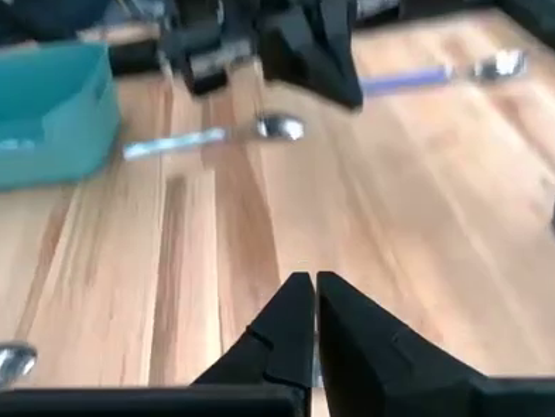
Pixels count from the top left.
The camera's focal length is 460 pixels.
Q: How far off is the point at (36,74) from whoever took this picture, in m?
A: Roughly 0.496 m.
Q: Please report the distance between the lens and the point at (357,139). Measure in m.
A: Roughly 0.423 m.
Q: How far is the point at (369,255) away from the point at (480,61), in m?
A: Roughly 0.300 m.
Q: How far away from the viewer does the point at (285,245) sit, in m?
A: Roughly 0.340 m.
